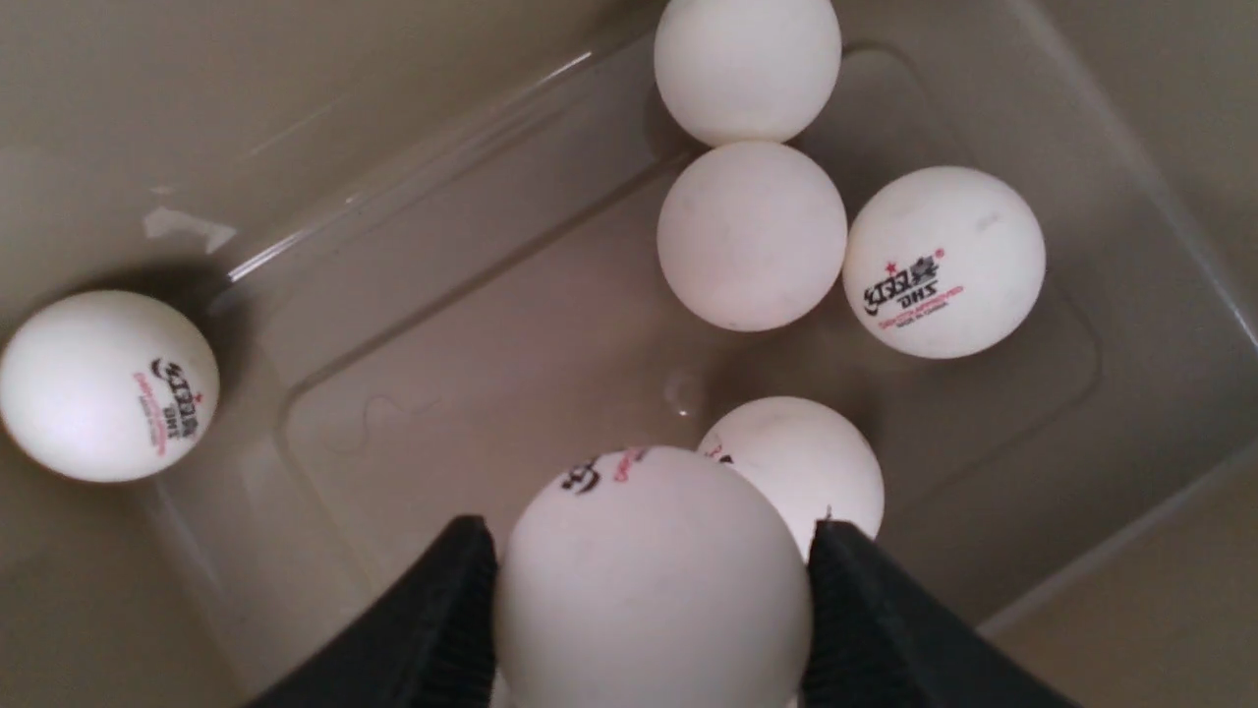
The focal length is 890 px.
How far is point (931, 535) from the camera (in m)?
0.194
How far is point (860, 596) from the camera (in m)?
0.094
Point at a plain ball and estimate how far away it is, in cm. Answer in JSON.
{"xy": [753, 217], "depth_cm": 17.3}
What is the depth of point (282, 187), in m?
0.192
